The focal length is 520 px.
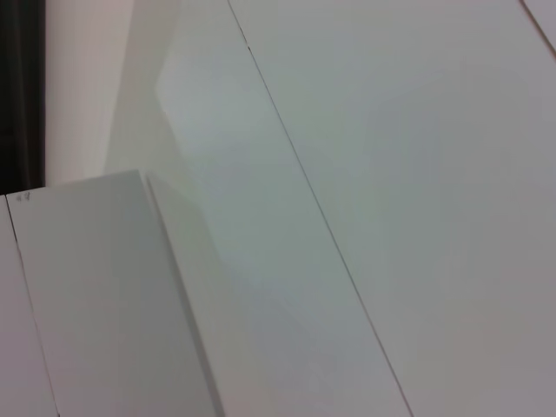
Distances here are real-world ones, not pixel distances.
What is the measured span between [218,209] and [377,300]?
47.4cm

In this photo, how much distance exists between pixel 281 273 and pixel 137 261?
68.1 centimetres

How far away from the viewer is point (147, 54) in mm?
1231

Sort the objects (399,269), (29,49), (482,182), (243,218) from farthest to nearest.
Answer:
(29,49)
(243,218)
(399,269)
(482,182)

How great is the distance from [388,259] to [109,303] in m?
0.954

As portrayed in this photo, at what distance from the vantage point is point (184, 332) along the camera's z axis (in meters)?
1.386

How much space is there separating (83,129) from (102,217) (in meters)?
0.793

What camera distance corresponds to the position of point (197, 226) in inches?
46.51

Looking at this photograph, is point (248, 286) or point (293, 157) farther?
point (248, 286)

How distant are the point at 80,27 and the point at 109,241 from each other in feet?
2.691

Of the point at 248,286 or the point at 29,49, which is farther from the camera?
the point at 29,49

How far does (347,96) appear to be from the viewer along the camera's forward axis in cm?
63.0

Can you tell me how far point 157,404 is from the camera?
1.303m

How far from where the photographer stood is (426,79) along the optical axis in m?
0.520

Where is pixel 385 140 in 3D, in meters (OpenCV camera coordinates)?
(0.113, -0.078, 0.587)

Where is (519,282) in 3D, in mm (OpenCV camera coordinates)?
(211, 65, 476)

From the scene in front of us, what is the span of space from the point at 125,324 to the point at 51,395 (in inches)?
8.95

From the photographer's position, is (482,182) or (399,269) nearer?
(482,182)

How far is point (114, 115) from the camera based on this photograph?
1.629 m

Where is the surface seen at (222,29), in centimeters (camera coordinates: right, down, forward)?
(-10.1, -29.7, 86.9)

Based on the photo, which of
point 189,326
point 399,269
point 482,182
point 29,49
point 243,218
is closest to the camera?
point 482,182

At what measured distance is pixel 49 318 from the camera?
130.8cm

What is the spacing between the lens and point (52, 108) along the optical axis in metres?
2.650
